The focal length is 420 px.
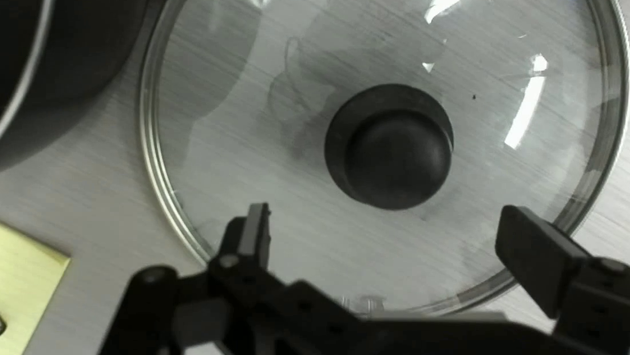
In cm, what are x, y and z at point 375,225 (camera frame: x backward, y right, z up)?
(-25.7, 3.7, -2.9)

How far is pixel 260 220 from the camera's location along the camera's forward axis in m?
0.14

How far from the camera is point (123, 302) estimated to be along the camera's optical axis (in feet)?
0.32

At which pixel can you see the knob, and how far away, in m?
(398, 158), 0.177 m

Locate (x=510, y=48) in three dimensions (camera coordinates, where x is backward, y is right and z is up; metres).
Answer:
(-0.223, 0.103, 0.068)

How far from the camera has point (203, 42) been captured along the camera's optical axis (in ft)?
0.72

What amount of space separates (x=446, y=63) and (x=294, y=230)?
12.9cm

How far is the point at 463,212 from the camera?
25.4 cm

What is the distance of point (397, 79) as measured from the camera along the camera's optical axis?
0.747ft

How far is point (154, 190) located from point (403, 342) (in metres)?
0.20

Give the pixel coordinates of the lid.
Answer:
(256, 153)

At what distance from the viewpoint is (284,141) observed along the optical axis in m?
0.24

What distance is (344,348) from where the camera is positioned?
8.1 centimetres

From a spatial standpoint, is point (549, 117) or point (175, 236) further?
point (175, 236)

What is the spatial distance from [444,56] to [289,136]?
94 millimetres

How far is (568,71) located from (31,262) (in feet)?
1.09

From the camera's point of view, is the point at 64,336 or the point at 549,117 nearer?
the point at 549,117

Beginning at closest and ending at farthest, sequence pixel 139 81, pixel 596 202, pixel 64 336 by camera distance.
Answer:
pixel 139 81, pixel 596 202, pixel 64 336

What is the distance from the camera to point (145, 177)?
0.25 metres
